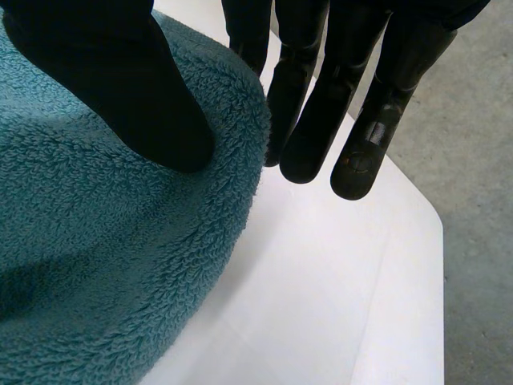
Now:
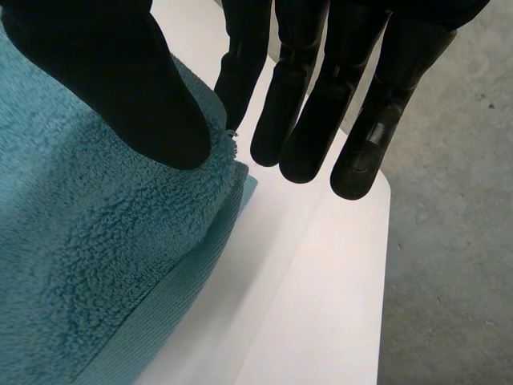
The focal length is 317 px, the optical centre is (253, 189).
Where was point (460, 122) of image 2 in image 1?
out of view
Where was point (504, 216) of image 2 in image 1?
out of view
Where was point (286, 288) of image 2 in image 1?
[367, 338]
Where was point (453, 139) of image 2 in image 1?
[511, 183]
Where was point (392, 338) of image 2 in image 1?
hidden
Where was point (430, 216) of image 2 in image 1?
[481, 252]
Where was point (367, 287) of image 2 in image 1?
[430, 333]
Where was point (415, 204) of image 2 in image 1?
[466, 240]
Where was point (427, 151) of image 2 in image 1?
[483, 192]
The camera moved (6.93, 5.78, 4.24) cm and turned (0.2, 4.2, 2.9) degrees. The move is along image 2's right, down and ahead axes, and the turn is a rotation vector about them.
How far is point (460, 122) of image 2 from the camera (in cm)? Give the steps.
Same point in image 1: out of view, so can't triangulate
Depth by eye ≈ 55.9 cm
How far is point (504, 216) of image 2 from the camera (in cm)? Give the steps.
Same point in image 1: out of view, so can't triangulate
Depth by eye ≈ 59.8 cm
